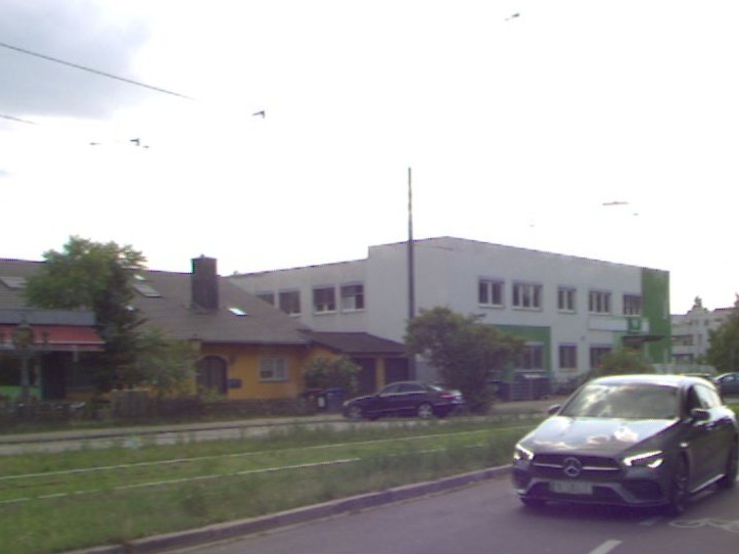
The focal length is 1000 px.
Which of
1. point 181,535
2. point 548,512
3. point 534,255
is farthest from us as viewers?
point 534,255

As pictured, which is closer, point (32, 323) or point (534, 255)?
point (32, 323)

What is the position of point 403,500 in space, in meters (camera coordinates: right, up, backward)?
(0.40, -2.54, -11.71)

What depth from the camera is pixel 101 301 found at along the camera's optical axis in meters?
40.4

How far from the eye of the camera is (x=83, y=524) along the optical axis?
920cm

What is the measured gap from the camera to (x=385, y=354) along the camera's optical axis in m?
54.0

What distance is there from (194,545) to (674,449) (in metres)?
5.04

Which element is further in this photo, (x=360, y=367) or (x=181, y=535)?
(x=360, y=367)

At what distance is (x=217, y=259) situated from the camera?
53498mm

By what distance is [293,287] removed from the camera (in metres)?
67.3

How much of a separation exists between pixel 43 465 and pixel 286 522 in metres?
8.97

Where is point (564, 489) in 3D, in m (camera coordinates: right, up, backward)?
(2.06, -2.14, -10.29)

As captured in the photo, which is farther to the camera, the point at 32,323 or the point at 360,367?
the point at 360,367

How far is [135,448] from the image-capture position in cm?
2009

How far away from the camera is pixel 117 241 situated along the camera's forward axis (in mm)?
42755

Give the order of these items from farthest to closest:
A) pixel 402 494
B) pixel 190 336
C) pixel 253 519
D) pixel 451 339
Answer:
pixel 190 336 > pixel 451 339 > pixel 402 494 > pixel 253 519

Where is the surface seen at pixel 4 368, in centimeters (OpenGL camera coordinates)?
(-1506, -374, -4276)

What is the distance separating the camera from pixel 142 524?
894 centimetres

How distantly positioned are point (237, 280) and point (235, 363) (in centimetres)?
2153

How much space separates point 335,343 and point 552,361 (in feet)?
65.5

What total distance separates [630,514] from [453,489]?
2.68 m

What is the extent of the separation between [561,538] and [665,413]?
354 centimetres

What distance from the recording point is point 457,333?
43.3 meters
